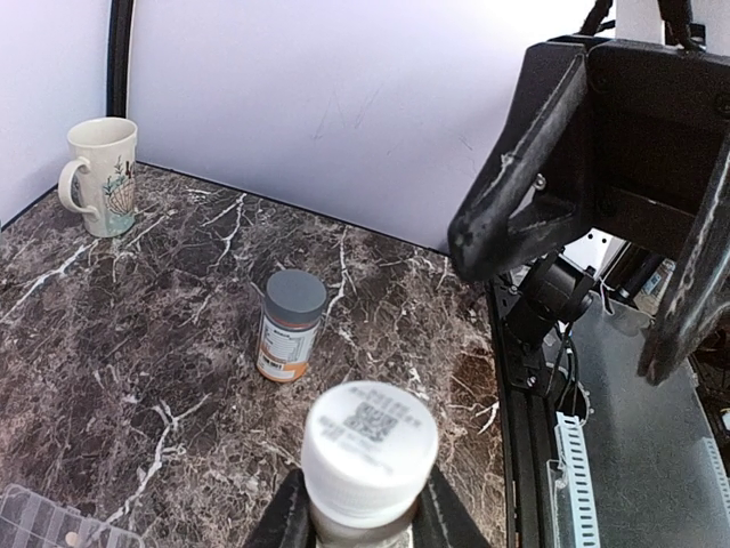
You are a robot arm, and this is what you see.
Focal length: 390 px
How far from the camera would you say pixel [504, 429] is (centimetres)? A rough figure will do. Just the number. 40
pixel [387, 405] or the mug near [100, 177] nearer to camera pixel [387, 405]
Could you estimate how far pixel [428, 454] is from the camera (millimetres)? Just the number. 65
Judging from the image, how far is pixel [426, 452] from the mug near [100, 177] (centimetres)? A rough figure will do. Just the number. 47
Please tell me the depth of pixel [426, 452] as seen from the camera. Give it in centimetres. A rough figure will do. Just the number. 7
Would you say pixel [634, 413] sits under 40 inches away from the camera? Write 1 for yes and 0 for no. 1
